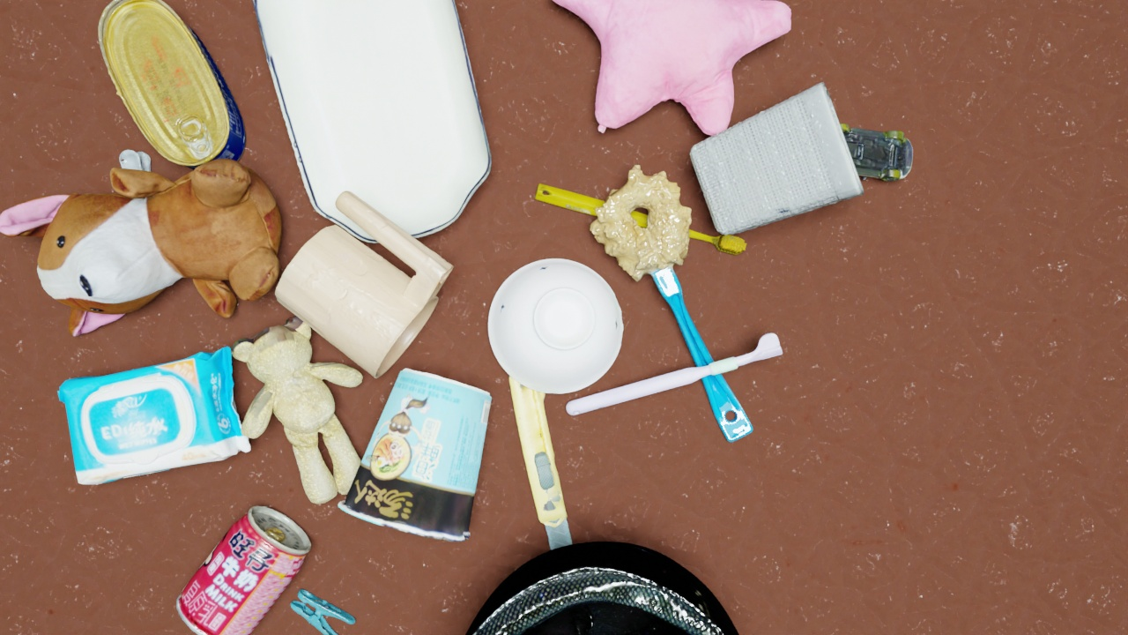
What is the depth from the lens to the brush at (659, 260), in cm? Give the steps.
Edge pixels: (605, 201), (753, 429)
True size across the view ≈ 23.3 cm
Apparent size = sqrt((753 - 605)^2 + (429 - 201)^2) = 272 px
Focal length ≈ 810 px
Depth = focal length * true size / apparent size = 810 * 23.3 / 272 = 69.4 cm
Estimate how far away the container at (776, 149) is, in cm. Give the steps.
Edge pixels: (700, 190), (844, 138)
True size across the view ≈ 12.6 cm
Apparent size = sqrt((844 - 700)^2 + (190 - 138)^2) = 153 px
Depth = focal length * true size / apparent size = 810 * 12.6 / 153 = 66.7 cm
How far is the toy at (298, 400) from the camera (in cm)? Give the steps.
Edge pixels: (306, 322), (307, 498)
True size across the view ≈ 14.6 cm
Apparent size = sqrt((307 - 306)^2 + (498 - 322)^2) = 176 px
Depth = focal length * true size / apparent size = 810 * 14.6 / 176 = 67.2 cm
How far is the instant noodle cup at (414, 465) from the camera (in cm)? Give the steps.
Edge pixels: (441, 376), (401, 531)
True size across the view ≈ 13.0 cm
Apparent size = sqrt((441 - 401)^2 + (531 - 376)^2) = 160 px
Depth = focal length * true size / apparent size = 810 * 13.0 / 160 = 65.8 cm
